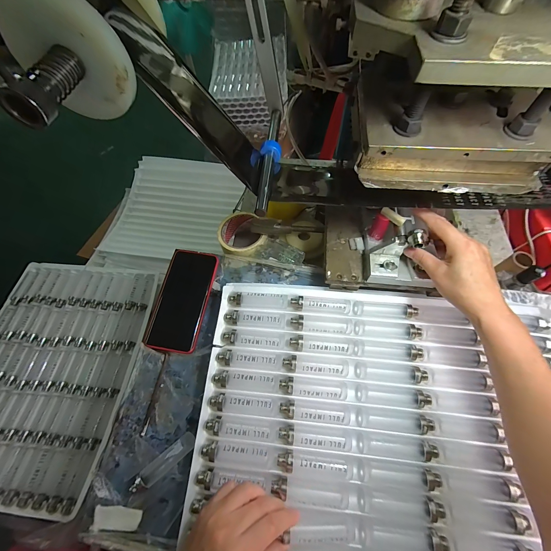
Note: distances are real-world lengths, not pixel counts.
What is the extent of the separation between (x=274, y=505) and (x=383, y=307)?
26.6 centimetres

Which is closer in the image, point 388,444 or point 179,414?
point 388,444

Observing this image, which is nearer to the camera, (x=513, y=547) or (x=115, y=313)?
(x=513, y=547)

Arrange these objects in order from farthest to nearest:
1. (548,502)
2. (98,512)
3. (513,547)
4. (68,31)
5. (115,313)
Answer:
(115,313) → (98,512) → (513,547) → (548,502) → (68,31)

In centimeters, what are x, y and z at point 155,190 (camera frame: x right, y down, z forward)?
(-41.7, -29.7, 89.4)

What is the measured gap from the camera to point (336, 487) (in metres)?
0.287

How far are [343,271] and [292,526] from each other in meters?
0.290

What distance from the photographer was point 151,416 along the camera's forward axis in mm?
350

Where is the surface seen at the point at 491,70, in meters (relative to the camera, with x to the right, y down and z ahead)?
(0.139, -0.132, 0.166)

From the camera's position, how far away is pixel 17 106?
15.3 cm

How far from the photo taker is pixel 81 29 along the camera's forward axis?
16.6 centimetres

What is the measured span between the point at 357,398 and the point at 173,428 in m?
0.246

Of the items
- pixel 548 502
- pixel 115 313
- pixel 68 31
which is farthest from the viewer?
pixel 115 313

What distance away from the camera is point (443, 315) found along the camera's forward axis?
34.9 cm

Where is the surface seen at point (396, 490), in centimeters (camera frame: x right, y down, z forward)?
(13.4, 23.7, 28.4)

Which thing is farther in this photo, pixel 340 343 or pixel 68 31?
pixel 340 343

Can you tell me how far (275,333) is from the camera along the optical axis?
350 mm

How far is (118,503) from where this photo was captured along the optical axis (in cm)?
31.4

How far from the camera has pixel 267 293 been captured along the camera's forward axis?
375 millimetres

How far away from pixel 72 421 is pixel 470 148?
71.6cm

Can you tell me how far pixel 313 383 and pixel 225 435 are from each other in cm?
12.2

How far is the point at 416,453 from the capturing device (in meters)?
0.295

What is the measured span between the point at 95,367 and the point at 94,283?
200 mm
